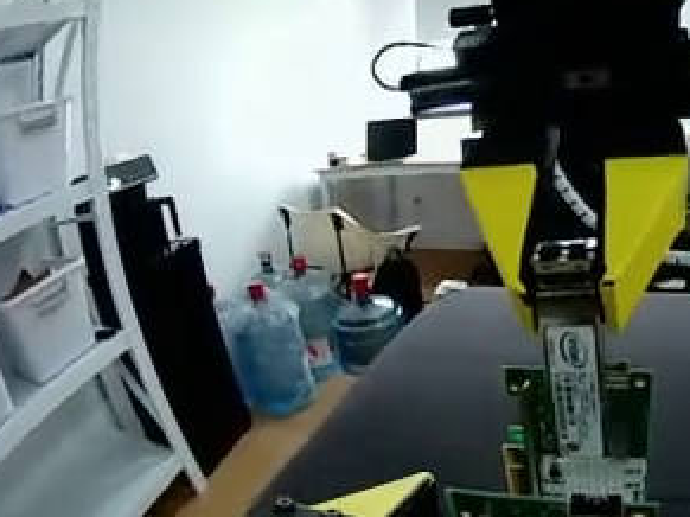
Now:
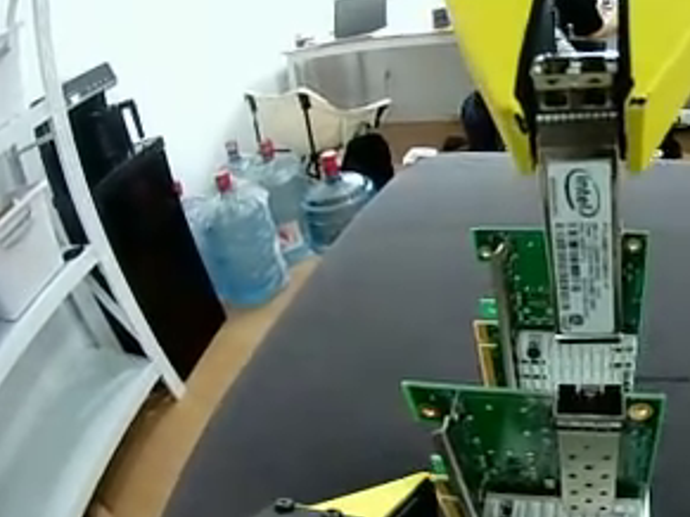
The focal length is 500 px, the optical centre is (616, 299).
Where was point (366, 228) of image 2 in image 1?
[398, 356]
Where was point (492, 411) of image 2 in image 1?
[518, 515]
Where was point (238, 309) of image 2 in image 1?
[264, 416]
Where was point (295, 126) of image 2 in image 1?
[327, 245]
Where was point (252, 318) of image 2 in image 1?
[278, 428]
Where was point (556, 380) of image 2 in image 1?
[570, 492]
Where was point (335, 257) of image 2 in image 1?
[371, 379]
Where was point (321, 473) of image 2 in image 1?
out of view
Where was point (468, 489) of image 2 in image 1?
out of view
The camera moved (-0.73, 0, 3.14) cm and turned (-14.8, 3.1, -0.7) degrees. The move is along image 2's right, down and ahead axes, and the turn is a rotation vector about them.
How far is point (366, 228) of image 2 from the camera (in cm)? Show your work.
Same point in image 1: (398, 356)
Lens distortion: too large to triangulate
Depth ≈ 46.3 cm
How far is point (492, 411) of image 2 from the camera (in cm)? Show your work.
Same point in image 1: (518, 515)
Lens distortion: too large to triangulate
Depth ≈ 12.2 cm
